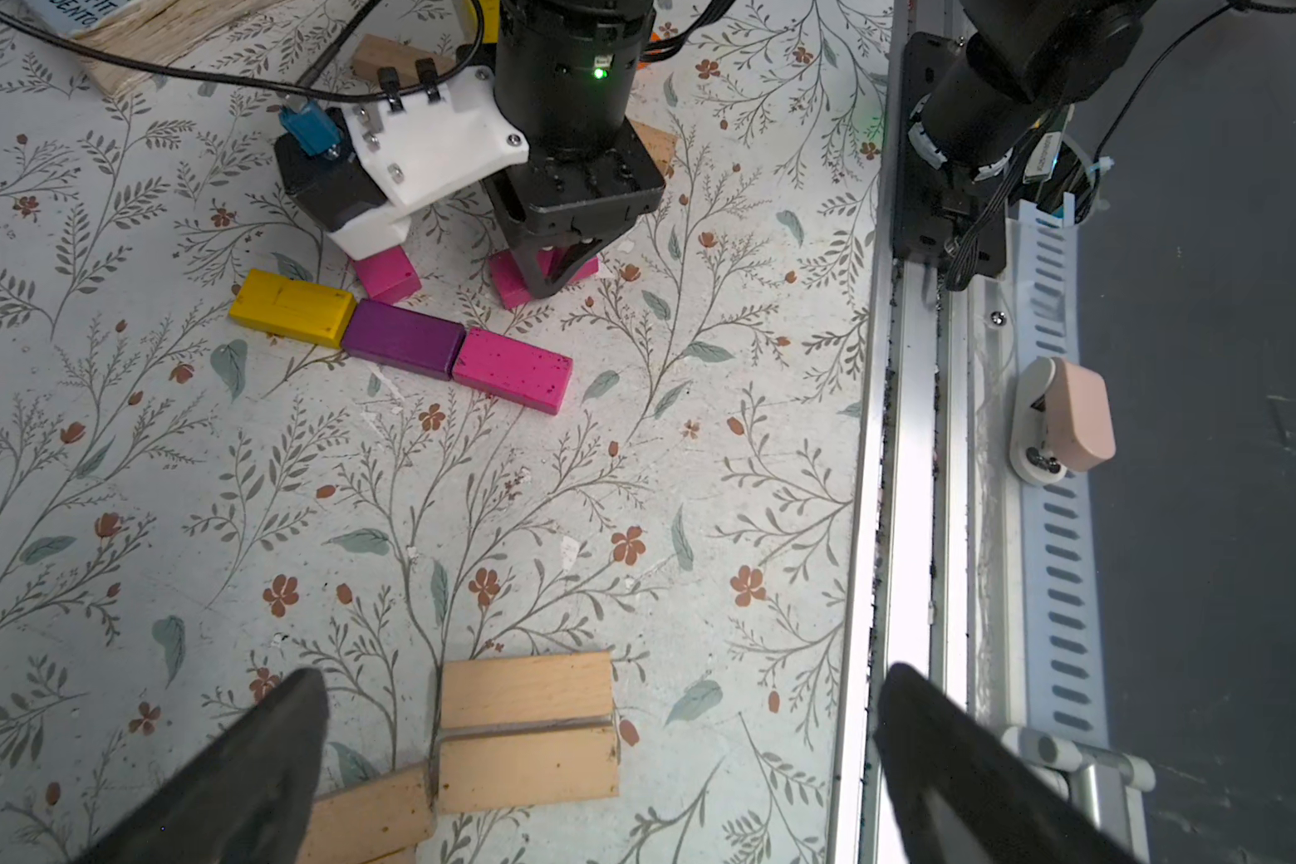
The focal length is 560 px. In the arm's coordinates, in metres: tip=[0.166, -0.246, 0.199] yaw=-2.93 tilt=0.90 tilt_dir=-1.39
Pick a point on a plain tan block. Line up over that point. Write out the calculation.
Plain tan block: pixel (562, 764)
Where the gripper would land: (580, 665)
Offset right in the picture ≈ -0.008 m
Offset up in the picture ≈ -0.035 m
Picture right, in the arm's axes = (cos(yaw), sin(yaw)) = (cos(-2.93), sin(-2.93)) = (-0.978, -0.210)
Picture up, in the arm's axes = (-sin(yaw), cos(yaw)) = (0.210, -0.978)
Move = offset right × picture right + offset up × picture up = -0.008 × (-0.978, -0.210) + (-0.035) × (0.210, -0.978) = (0.000, 0.036) m
Target = tip + move = (0.166, -0.246) + (0.000, 0.036) = (0.166, -0.210) m
Length of the move = √(0.000² + 0.036²) = 0.036 m
Lined up before moving (within 0.02 m)? 0.036 ≥ 0.02, so no
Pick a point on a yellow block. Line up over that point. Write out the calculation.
Yellow block: pixel (307, 311)
Where the gripper would land: (580, 665)
Offset right in the picture ≈ -0.150 m
Offset up in the picture ≈ 0.162 m
Picture right, in the arm's axes = (cos(yaw), sin(yaw)) = (cos(-2.93), sin(-2.93)) = (-0.978, -0.210)
Picture up, in the arm's axes = (-sin(yaw), cos(yaw)) = (0.210, -0.978)
Move = offset right × picture right + offset up × picture up = -0.150 × (-0.978, -0.210) + 0.162 × (0.210, -0.978) = (0.181, -0.127) m
Target = tip + move = (0.166, -0.246) + (0.181, -0.127) = (0.347, -0.373) m
Length of the move = √(0.181² + (-0.127)²) = 0.221 m
Lined up before moving (within 0.02 m)? 0.221 ≥ 0.02, so no
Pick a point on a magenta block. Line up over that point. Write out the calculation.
Magenta block: pixel (501, 366)
Where the gripper would land: (580, 665)
Offset right in the picture ≈ -0.044 m
Offset up in the picture ≈ 0.135 m
Picture right, in the arm's axes = (cos(yaw), sin(yaw)) = (cos(-2.93), sin(-2.93)) = (-0.978, -0.210)
Picture up, in the arm's axes = (-sin(yaw), cos(yaw)) = (0.210, -0.978)
Move = offset right × picture right + offset up × picture up = -0.044 × (-0.978, -0.210) + 0.135 × (0.210, -0.978) = (0.071, -0.123) m
Target = tip + move = (0.166, -0.246) + (0.071, -0.123) = (0.237, -0.369) m
Length of the move = √(0.071² + (-0.123)²) = 0.142 m
Lined up before moving (within 0.02 m)? 0.142 ≥ 0.02, so no
